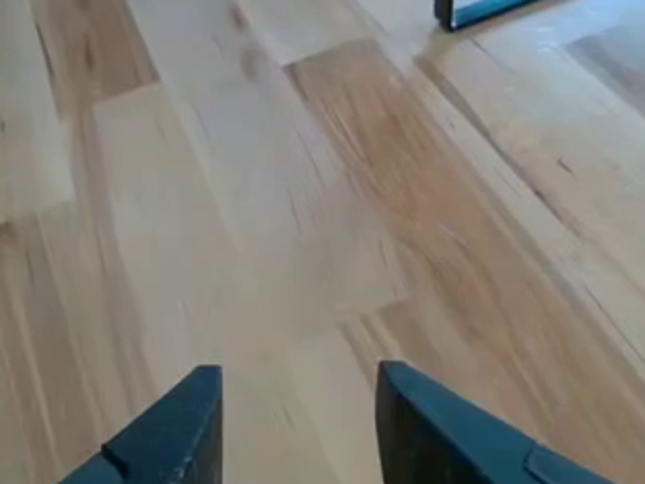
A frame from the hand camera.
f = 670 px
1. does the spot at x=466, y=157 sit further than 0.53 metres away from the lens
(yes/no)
No.
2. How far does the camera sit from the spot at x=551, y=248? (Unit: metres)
It's 0.20 metres away.
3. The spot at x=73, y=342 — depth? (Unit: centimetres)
Somewhere near 19 centimetres.
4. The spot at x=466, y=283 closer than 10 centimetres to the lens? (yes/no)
No.
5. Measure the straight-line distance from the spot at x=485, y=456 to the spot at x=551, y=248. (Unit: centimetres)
The distance is about 13 centimetres.
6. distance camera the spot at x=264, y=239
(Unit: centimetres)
Somewhere near 21 centimetres.
